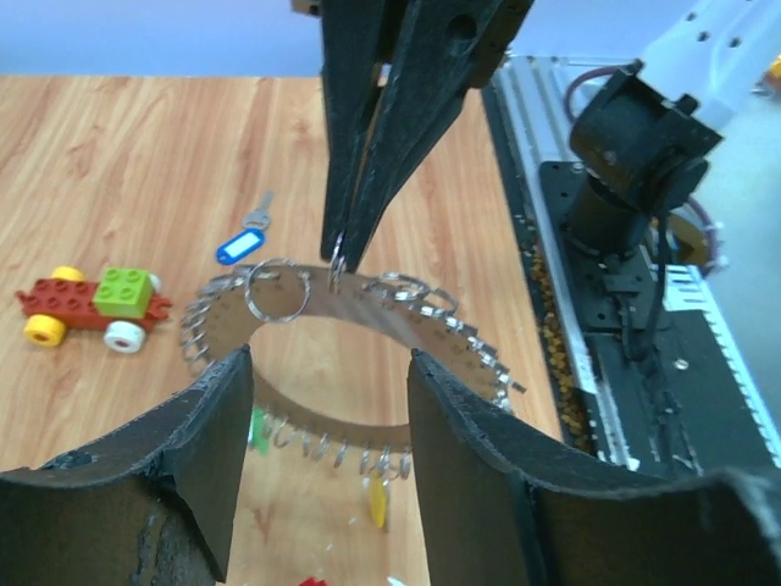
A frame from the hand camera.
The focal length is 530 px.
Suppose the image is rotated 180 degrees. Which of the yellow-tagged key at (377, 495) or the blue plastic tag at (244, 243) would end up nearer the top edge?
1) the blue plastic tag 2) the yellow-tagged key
2
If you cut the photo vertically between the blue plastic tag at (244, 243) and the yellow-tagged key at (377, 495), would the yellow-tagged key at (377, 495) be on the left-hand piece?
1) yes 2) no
2
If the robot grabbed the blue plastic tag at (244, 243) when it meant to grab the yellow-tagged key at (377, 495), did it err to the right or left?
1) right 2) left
2
